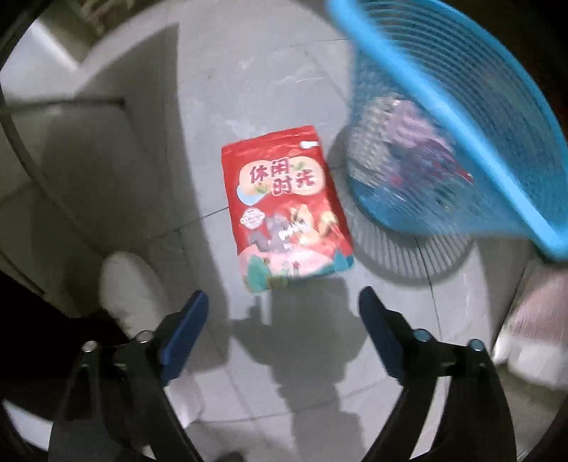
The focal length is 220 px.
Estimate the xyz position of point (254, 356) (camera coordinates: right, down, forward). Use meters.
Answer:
(-0.033, 0.146, 0.234)

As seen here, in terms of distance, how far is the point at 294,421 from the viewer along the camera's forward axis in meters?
0.213

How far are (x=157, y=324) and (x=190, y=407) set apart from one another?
135mm

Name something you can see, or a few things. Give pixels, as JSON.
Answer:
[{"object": "blue mesh wastebasket", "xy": [462, 117]}]

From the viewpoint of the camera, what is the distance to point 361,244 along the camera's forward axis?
0.239 meters

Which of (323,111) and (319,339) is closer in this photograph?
(319,339)

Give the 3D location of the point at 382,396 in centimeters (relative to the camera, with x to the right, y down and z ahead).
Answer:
(13.4, 21.3, 20.6)

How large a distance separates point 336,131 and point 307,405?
1.185 feet

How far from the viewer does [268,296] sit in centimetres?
24.3

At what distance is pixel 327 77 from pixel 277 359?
0.413 metres

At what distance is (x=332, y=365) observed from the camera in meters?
0.222

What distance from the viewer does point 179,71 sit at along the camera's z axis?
0.323 metres

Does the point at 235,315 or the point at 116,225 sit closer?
the point at 235,315

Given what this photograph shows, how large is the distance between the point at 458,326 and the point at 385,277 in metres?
0.147

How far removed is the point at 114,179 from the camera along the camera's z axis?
296mm

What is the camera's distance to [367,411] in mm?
204

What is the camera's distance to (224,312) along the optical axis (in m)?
0.246
